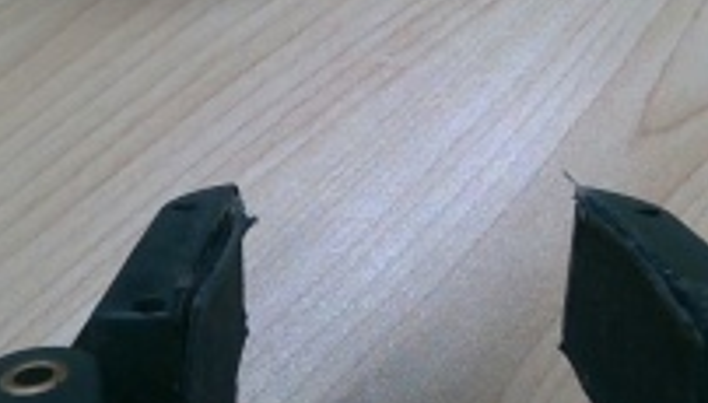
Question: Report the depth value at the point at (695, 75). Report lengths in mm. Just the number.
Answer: 161

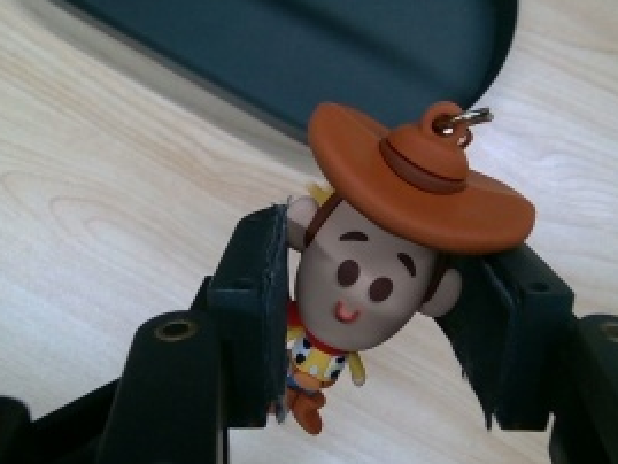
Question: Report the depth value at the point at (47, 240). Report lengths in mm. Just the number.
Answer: 270

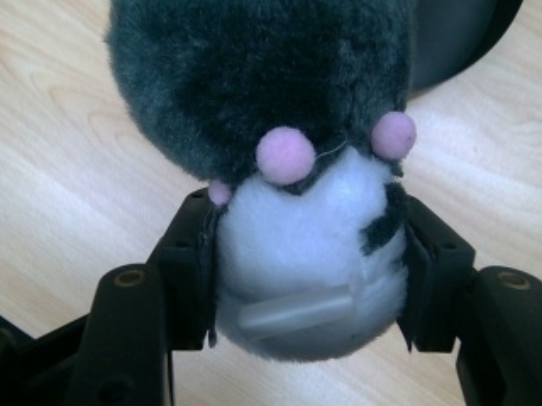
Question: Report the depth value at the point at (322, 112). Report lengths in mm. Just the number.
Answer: 77

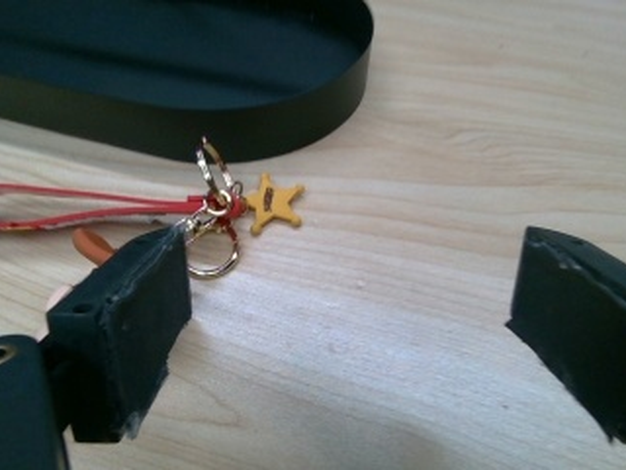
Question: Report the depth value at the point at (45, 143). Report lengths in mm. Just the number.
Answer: 201

